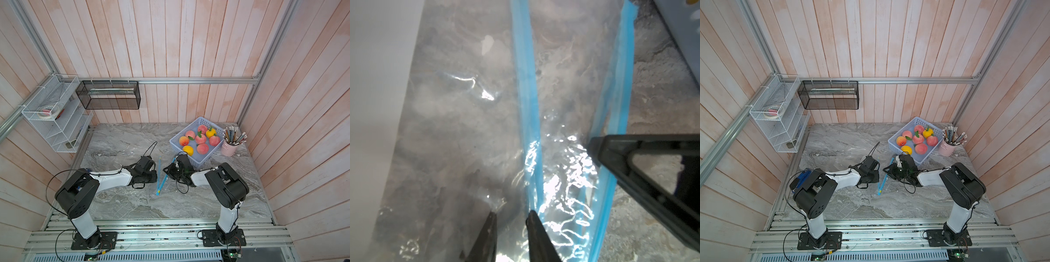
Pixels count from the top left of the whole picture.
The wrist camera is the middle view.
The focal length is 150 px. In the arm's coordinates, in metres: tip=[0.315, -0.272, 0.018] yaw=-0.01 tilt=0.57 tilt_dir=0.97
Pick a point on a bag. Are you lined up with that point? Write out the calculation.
Bag: pixel (465, 113)
Going straight down, the gripper lands at: (510, 213)
Error right in the picture ≈ -0.030 m
Error up in the picture ≈ 0.062 m
Picture right, in the arm's axes = (cos(yaw), sin(yaw)) = (cos(-0.01), sin(-0.01)) = (1.000, -0.010)
Picture up, in the arm's axes = (-sin(yaw), cos(yaw)) = (0.010, 1.000)
Move = error right * picture right + error up * picture up = -0.030 * (1.000, -0.010) + 0.062 * (0.010, 1.000) = (-0.029, 0.062) m
Target = tip + move = (0.315, -0.272) + (-0.029, 0.062) = (0.286, -0.210) m
Distance to move = sqrt((-0.029)^2 + 0.062^2) = 0.068 m
Lined up (within 0.02 m)? 0.068 >= 0.02, so no
